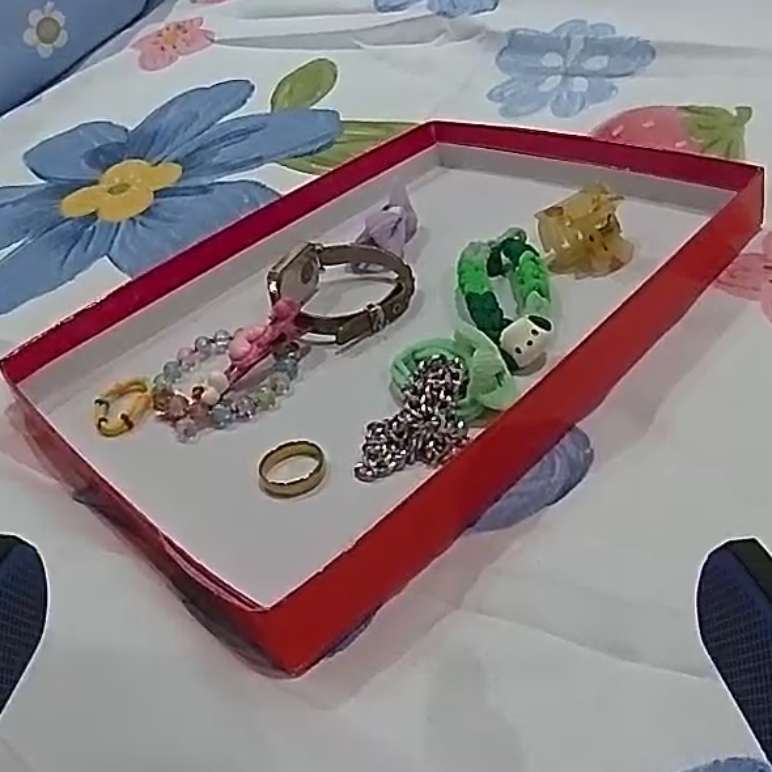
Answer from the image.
[request] Which half of a mirrored copy of this photo contains the amber clip, right or left?
Options: right | left
[reply] left
[request] An arrow drawn on the photo from the amber clip to the wristwatch points which way horizontally, right or left?
Options: left | right
[reply] left
[request] In a left-to-right mirrored copy of this picture, which half holds the part of the shallow red tray at pixel (593, 386): left or right?
Options: left | right
[reply] left
